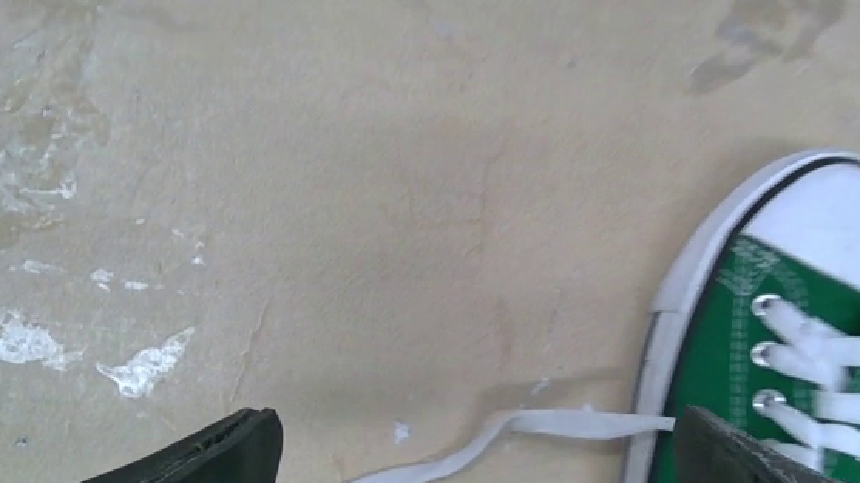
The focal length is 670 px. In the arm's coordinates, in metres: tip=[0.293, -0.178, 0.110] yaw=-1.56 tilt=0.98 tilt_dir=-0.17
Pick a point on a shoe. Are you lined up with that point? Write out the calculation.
Shoe: pixel (786, 286)
Where the gripper would land if lowered vertically: (418, 412)
Gap right in the picture: about 0.123 m
Gap up in the picture: about 0.044 m
Picture right, in the arm's axes = (cos(yaw), sin(yaw)) = (cos(-1.56), sin(-1.56)) = (0.011, -1.000)
Picture up, in the arm's axes = (-sin(yaw), cos(yaw)) = (1.000, 0.011)
Move = gap right * picture right + gap up * picture up = 0.123 * (0.011, -1.000) + 0.044 * (1.000, 0.011) = (0.045, -0.123) m
New position = tip + move = (0.293, -0.178) + (0.045, -0.123) = (0.338, -0.301) m
Length of the move = sqrt(0.045^2 + (-0.123)^2) = 0.131 m
Lined up (within 0.02 m)? 0.131 >= 0.02, so no
